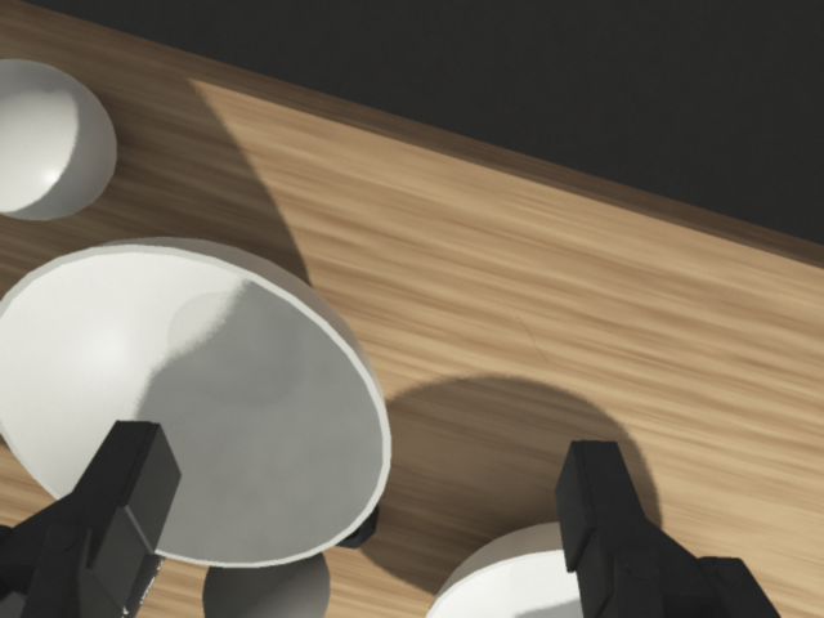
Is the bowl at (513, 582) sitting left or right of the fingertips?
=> Right, that's it.
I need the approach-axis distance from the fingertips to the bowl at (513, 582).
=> Looks like 3.3 in.
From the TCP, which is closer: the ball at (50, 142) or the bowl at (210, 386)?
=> The nearer one: the ball.
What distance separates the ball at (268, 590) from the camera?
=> Its depth is about 12.2 in.
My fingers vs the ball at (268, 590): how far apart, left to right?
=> That's 2.5 in left.
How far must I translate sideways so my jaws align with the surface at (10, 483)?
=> Probably 9.2 in left.
